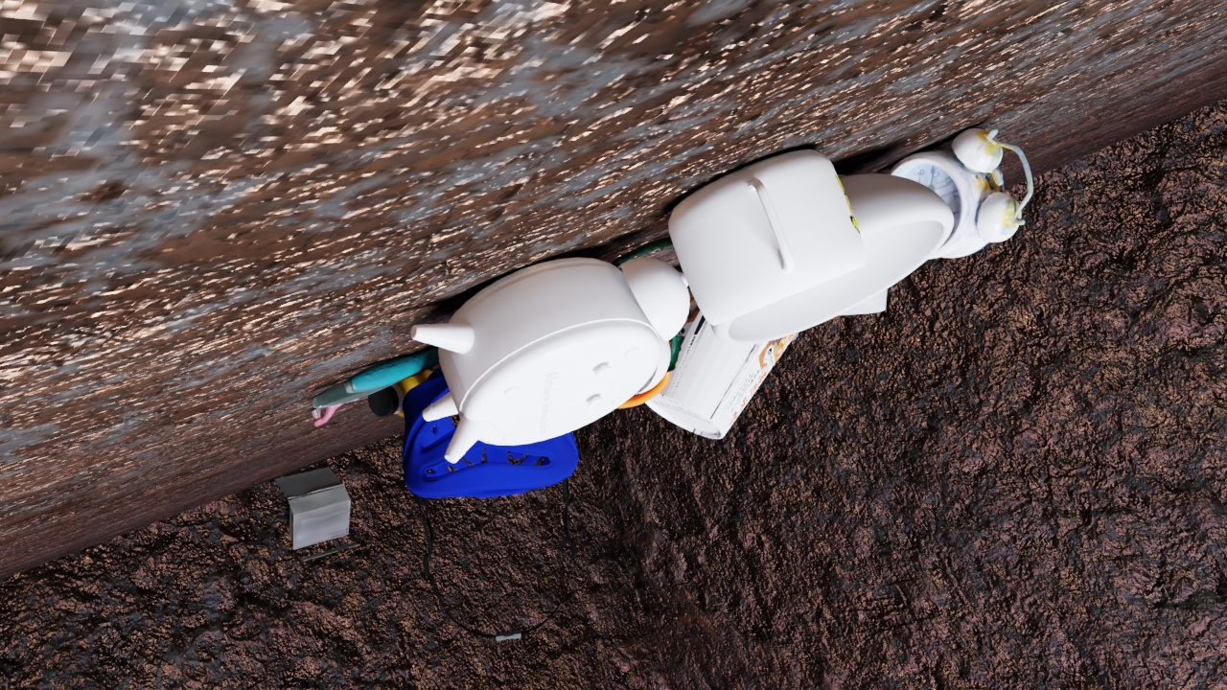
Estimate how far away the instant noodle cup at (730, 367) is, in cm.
82.8
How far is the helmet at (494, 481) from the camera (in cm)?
74.0
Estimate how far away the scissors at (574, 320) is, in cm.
58.2
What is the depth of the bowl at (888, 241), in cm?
61.4
